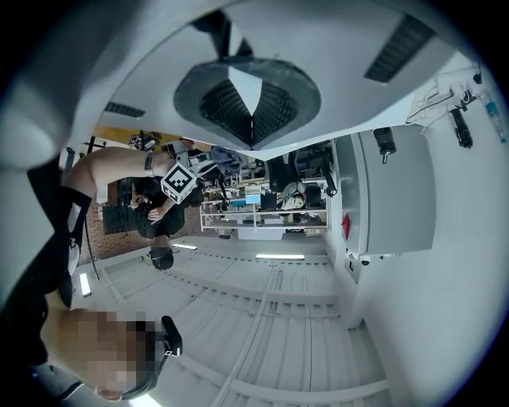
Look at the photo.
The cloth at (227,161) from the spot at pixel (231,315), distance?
A string stretched from the cloth at (227,161) to the spot at pixel (231,315) would measure 2.2 meters.
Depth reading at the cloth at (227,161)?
Measured from the camera, the cloth at (227,161) is 0.3 meters away.
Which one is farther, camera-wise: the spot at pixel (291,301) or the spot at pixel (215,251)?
Comparing the spot at pixel (215,251) and the spot at pixel (291,301), the more distant object is the spot at pixel (215,251).
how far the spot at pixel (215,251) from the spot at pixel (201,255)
The distance from the spot at pixel (215,251) to the spot at pixel (201,255) is 0.6 meters.
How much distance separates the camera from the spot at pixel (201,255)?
From the viewpoint of this photo, the spot at pixel (201,255) is 3.9 meters away.
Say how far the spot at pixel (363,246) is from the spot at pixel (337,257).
distance from the spot at pixel (363,246) to the spot at pixel (337,257) is roughly 1.6 meters
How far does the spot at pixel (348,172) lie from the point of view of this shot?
The distance between the lens and the spot at pixel (348,172) is 0.7 meters.
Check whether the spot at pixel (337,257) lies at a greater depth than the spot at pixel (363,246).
yes
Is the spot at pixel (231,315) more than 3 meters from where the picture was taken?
no
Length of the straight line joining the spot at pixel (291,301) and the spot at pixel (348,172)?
The estimated distance from the spot at pixel (348,172) to the spot at pixel (291,301) is 2.1 meters.
